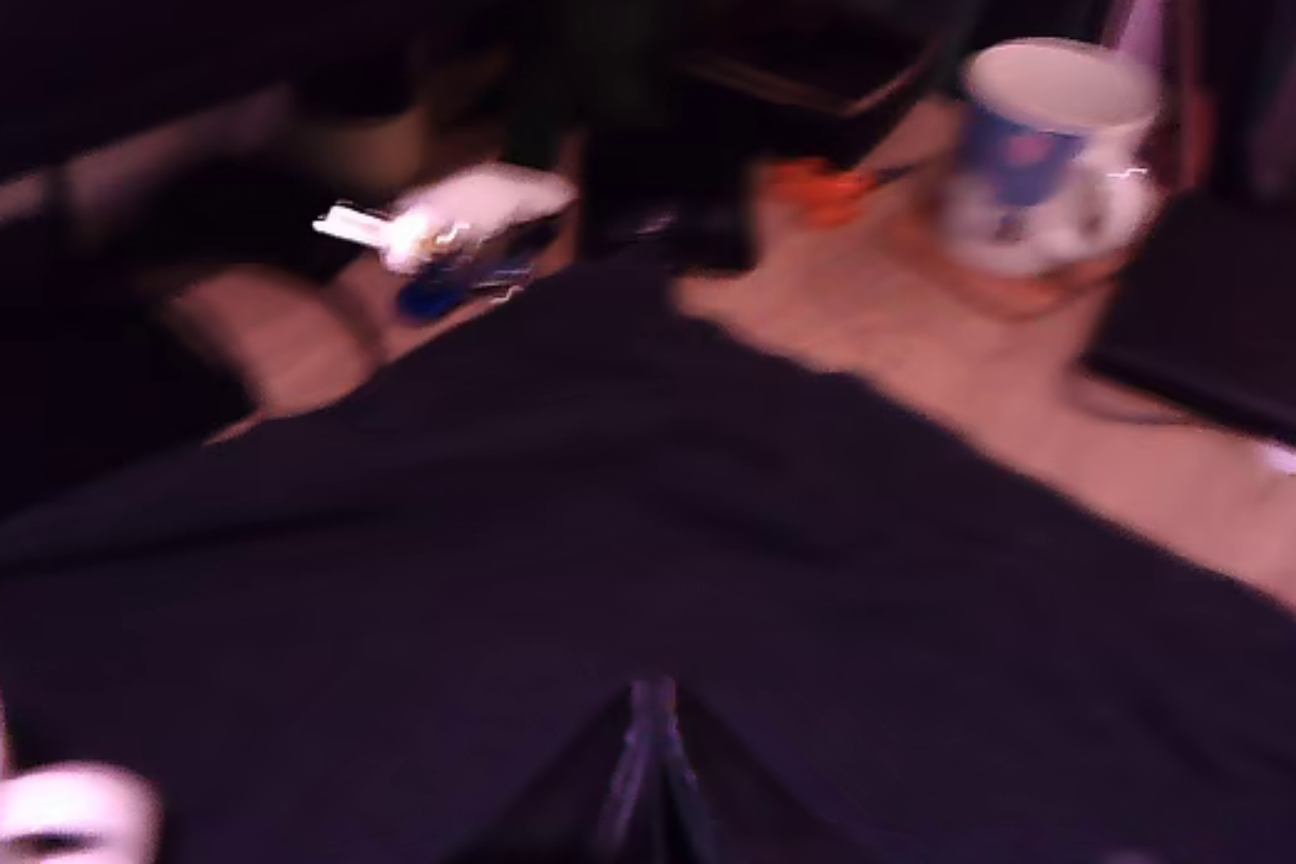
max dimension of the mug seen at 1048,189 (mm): 107
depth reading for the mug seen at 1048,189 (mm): 496
